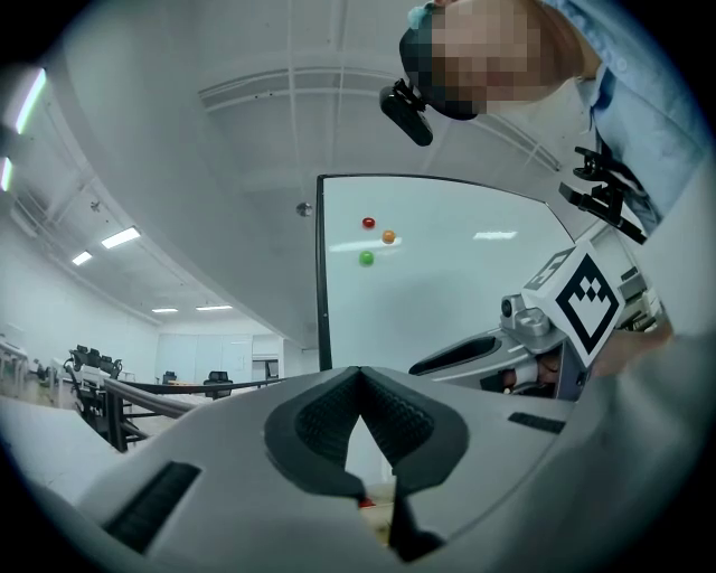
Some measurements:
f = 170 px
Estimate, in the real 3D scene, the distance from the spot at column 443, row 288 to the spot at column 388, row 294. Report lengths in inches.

Approx. 4.5 inches

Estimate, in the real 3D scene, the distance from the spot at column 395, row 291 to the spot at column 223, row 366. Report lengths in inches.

Approx. 219.1 inches

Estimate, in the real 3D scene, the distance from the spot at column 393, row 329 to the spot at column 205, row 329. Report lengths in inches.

Approx. 235.5 inches

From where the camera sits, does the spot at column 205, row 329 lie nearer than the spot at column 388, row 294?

No

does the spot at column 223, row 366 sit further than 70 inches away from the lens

Yes

